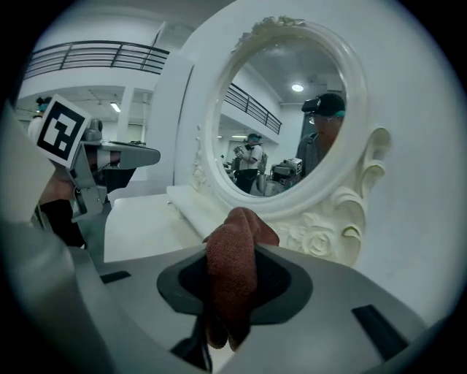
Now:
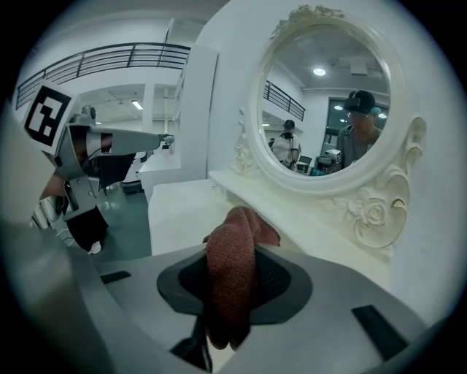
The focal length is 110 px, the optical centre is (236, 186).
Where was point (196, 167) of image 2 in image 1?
[163, 179]
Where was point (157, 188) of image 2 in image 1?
[118, 201]
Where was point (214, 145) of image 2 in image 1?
[180, 158]
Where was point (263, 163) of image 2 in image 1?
[213, 182]
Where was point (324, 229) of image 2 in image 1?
hidden
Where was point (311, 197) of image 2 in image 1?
hidden
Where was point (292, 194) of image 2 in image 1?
hidden
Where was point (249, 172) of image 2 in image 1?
[204, 189]
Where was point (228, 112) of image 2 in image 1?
[192, 126]
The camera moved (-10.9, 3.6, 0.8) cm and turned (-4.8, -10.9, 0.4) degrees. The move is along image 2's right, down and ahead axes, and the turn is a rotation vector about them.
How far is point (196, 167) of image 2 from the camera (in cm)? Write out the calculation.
Match in image 1: (163, 179)
Lens distortion: too large to triangulate
Depth by eye ≈ 98.4 cm
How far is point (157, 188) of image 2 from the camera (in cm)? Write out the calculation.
Match in image 1: (118, 201)
Lens distortion: too large to triangulate
Depth by eye ≈ 52.1 cm
